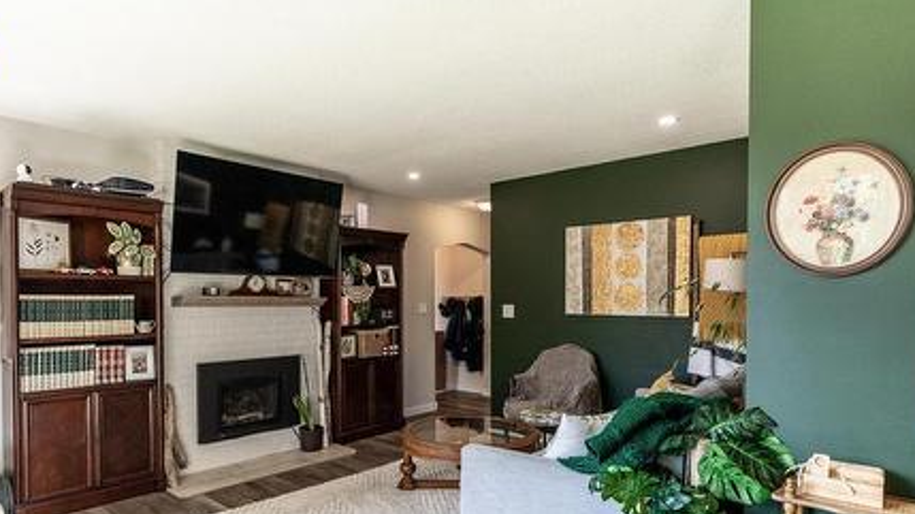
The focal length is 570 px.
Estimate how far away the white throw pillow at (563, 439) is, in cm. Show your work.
Opposite edges: (543, 452), (586, 452)
True size ≈ 17.8 cm
Size in pixels = 586 - 543 = 43 px
Depth = focal length · true size / size in pixels = 570 · 17.8 / 43 = 236.0 cm
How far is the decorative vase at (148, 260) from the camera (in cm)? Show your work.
Opposite edges: (148, 244), (148, 276)
True size ≈ 21.7 cm
Size in pixels = 276 - 244 = 32 px
Depth = focal length · true size / size in pixels = 570 · 21.7 / 32 = 386.5 cm
